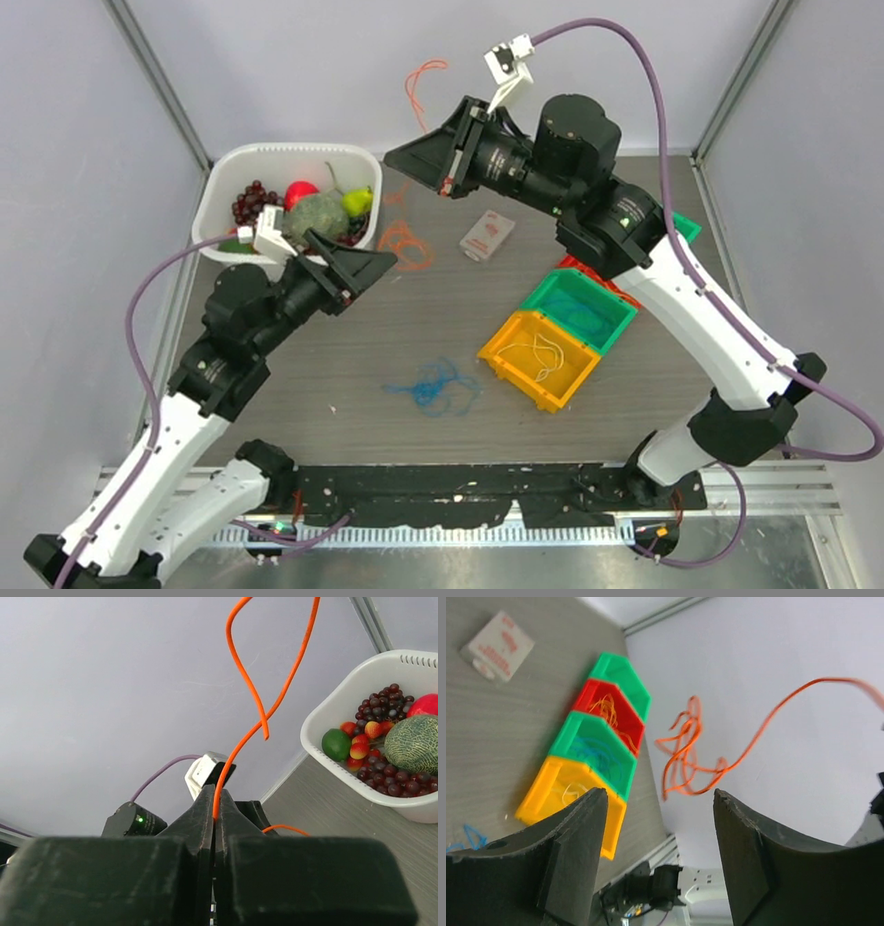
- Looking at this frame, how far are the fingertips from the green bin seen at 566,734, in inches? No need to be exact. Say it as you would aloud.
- Sixteen inches.
